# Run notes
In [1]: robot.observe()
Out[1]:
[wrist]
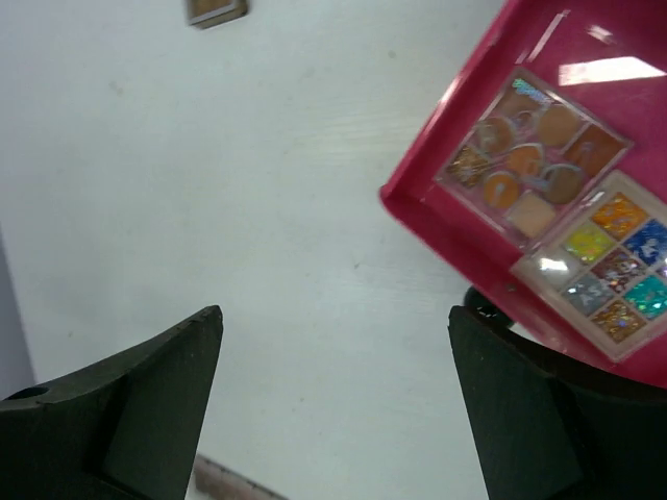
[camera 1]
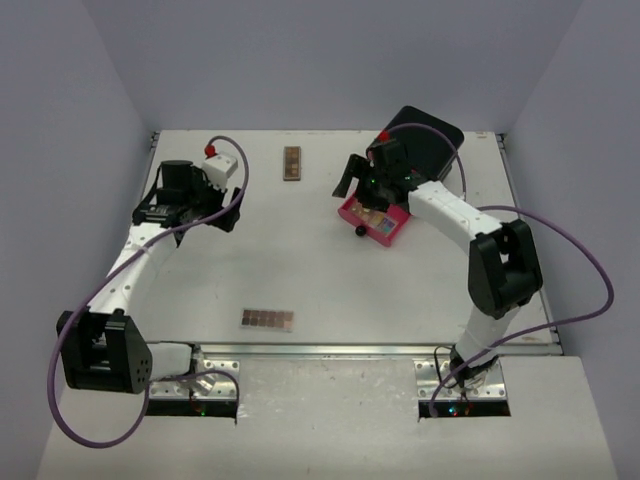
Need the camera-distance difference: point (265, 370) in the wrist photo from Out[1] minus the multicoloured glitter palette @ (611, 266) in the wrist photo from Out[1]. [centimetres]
15.4

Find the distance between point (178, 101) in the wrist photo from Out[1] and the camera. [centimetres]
33.8

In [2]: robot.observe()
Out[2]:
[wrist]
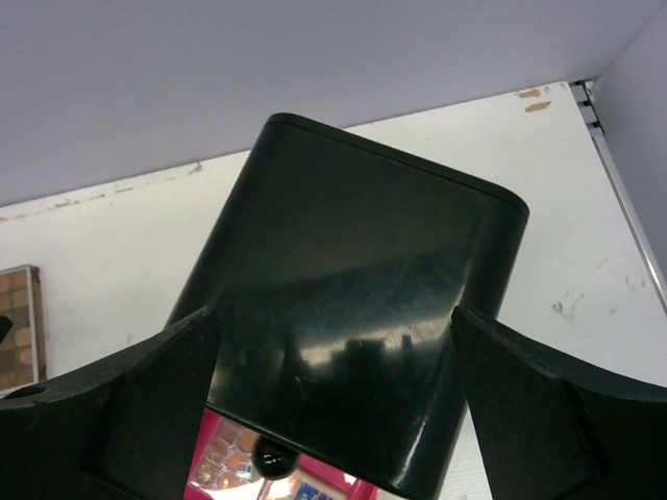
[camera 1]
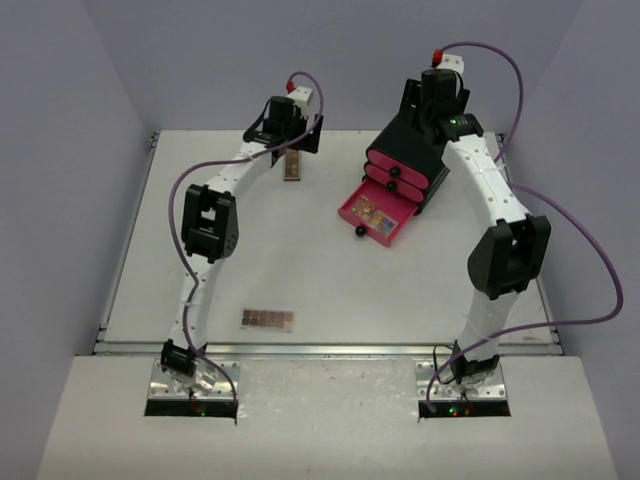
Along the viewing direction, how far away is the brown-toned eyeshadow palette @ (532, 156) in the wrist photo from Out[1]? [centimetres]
20.8

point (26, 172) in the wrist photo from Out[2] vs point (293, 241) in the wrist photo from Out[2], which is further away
point (26, 172) in the wrist photo from Out[2]

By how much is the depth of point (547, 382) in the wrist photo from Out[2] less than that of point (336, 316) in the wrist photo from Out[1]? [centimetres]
22.6

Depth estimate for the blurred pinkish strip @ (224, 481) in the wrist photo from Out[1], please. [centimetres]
41.2

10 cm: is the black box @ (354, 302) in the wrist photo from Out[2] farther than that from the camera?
Yes

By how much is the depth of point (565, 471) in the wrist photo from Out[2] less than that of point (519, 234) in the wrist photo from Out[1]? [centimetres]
14.7

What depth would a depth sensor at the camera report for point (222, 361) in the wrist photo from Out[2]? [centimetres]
23.6

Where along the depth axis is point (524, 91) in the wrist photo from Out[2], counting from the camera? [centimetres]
47.7

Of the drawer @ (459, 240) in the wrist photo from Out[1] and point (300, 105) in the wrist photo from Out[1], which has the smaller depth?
drawer @ (459, 240) in the wrist photo from Out[1]

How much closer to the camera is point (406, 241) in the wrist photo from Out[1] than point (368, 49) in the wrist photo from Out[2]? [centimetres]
9.9

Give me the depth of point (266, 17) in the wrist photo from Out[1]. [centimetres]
28.1

